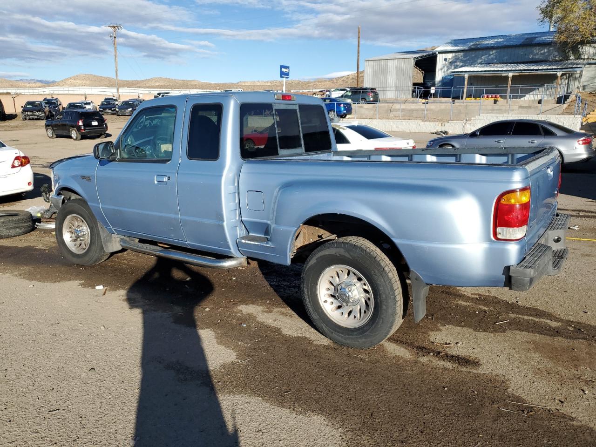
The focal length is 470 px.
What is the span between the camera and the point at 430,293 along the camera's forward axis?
5281 millimetres

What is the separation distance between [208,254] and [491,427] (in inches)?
148

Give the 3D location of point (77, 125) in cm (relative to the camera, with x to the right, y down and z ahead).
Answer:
(-1250, -552, 2678)

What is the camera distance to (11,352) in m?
4.08

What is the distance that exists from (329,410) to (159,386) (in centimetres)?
129

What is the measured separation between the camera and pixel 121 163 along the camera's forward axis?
5.39 meters

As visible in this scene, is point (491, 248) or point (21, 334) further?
point (21, 334)

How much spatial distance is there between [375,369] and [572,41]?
43.7m

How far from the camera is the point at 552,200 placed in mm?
4293

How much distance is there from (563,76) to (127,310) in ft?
145

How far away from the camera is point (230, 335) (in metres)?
4.37

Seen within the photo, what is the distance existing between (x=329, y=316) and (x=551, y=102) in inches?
1398

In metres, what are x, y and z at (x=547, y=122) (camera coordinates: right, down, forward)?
(7.46, -3.03, 14.14)

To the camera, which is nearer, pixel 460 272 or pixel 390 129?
pixel 460 272

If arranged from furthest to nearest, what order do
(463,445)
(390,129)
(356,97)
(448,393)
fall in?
1. (356,97)
2. (390,129)
3. (448,393)
4. (463,445)

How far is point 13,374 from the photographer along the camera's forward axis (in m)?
3.73

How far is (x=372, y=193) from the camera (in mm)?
3643

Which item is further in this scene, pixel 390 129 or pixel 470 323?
pixel 390 129

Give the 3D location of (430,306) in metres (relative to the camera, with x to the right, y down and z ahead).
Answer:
(1.38, 0.87, 4.94)

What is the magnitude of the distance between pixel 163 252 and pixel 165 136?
1.25 m

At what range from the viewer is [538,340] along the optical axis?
13.6 ft

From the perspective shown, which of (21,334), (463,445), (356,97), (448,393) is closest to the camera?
(463,445)

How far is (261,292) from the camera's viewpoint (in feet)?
17.8
